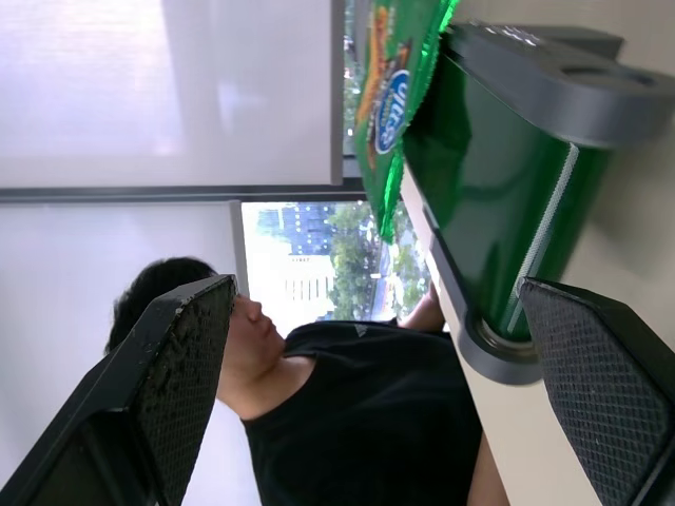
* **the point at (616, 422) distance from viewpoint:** 2.6 inches.
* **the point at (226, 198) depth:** 39.2 inches.
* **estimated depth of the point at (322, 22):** 33.7 inches.
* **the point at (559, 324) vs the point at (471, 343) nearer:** The point at (559, 324).
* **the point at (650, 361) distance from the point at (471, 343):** 2.7 inches.
